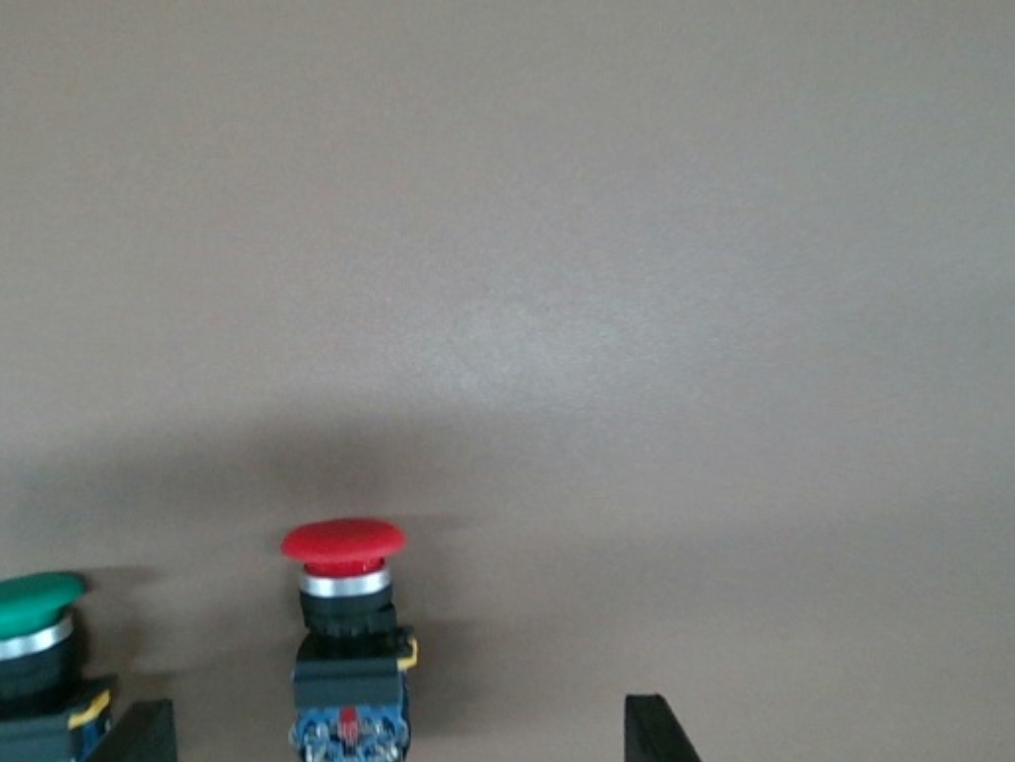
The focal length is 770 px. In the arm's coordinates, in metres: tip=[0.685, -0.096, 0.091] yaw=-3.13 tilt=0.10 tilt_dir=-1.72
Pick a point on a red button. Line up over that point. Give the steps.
Red button: at (346, 654)
Going straight down, the gripper lands at: (412, 600)
Error right in the picture ≈ -0.021 m
Error up in the picture ≈ -0.011 m
Picture right, in the arm's axes = (cos(yaw), sin(yaw)) = (cos(-3.13), sin(-3.13)) = (-1.000, -0.012)
Picture up, in the arm's axes = (-sin(yaw), cos(yaw)) = (0.012, -1.000)
Move = error right × picture right + error up × picture up = -0.021 × (-1.000, -0.012) + (-0.011) × (0.012, -1.000) = (0.021, 0.011) m
Goal = tip + move = (0.685, -0.096) + (0.021, 0.011) = (0.706, -0.085) m
Distance to move = √(0.021² + 0.011²) = 0.024 m
Already lined up (within 0.02 m)? 0.024 ≥ 0.02, so no
